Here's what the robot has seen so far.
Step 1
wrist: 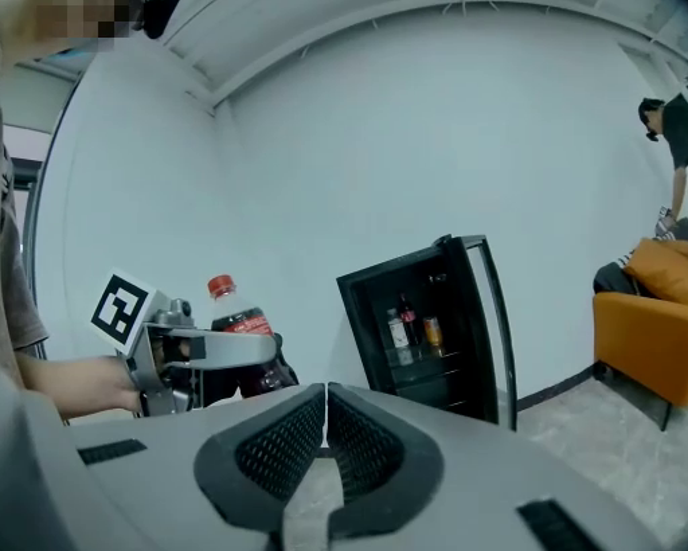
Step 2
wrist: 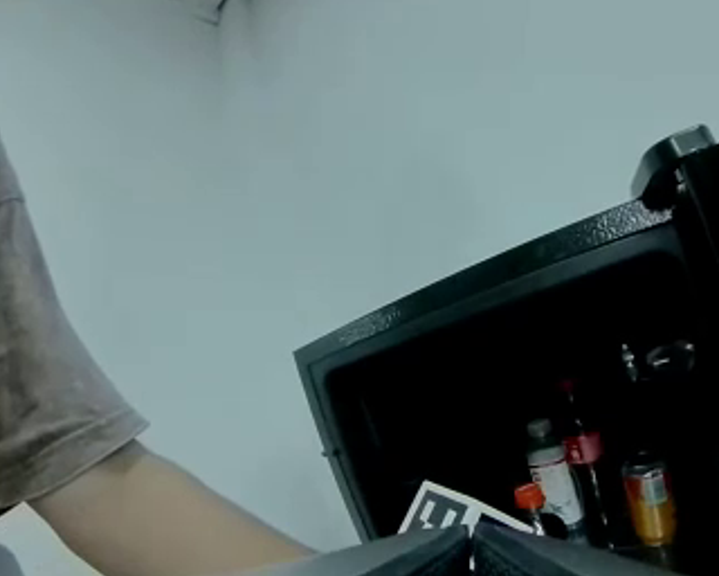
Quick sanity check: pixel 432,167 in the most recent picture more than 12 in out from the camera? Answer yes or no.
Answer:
Yes
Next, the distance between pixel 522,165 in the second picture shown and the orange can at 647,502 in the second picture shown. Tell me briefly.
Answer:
23.9 in
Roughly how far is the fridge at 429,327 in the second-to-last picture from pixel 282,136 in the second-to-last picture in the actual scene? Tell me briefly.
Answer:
Close to 56.0 in.
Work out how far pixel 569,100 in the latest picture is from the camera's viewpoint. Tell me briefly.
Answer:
Roughly 20.9 in.
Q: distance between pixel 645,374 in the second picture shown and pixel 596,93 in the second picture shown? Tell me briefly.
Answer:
I'd say 22.6 in.
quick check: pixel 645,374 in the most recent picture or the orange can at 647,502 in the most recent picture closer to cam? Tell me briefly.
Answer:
pixel 645,374 in the most recent picture
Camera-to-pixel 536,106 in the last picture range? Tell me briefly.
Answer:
22.7 in from the camera.
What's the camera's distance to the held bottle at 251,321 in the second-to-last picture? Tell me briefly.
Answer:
7.4 in from the camera.
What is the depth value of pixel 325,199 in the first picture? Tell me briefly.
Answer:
Somewhere near 43.6 in.
